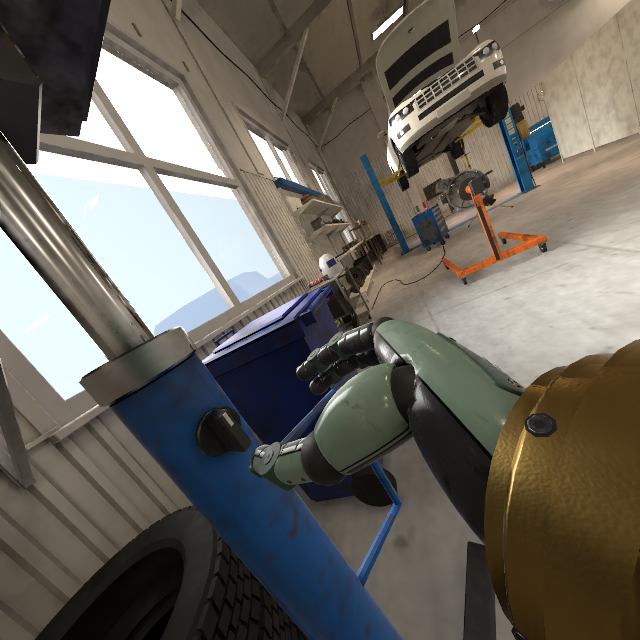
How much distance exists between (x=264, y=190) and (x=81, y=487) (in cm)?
366.5

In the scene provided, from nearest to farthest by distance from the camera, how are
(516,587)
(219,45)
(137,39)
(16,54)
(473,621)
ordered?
(516,587) → (16,54) → (473,621) → (137,39) → (219,45)

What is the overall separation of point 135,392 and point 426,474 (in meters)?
1.290

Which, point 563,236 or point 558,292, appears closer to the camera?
point 558,292

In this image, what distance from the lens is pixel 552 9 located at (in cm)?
744.1

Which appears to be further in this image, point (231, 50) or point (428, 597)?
point (231, 50)

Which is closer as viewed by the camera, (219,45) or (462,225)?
(219,45)

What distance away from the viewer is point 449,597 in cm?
74.7

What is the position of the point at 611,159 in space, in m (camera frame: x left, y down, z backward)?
(-5.445, -2.998, -4.571)

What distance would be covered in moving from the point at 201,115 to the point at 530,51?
1135.6 cm

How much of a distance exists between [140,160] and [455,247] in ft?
16.026

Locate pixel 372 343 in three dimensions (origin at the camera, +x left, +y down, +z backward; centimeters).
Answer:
(-2.7, 1.2, -12.5)

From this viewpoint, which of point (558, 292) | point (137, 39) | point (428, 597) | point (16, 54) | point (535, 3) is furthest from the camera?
point (535, 3)

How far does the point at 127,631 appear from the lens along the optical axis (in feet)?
2.327

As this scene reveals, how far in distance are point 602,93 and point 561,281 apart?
7.148m

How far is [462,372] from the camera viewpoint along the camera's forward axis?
6.4cm

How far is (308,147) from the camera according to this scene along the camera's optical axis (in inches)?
327.79

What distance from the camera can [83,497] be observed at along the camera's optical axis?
92.7cm

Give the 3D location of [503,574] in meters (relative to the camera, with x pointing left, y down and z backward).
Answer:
(-0.029, 0.040, -0.039)

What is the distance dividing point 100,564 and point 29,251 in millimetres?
1321

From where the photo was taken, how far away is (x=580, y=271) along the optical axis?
1.906m

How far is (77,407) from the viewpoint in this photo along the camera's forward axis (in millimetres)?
1050

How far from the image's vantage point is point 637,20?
4.246m
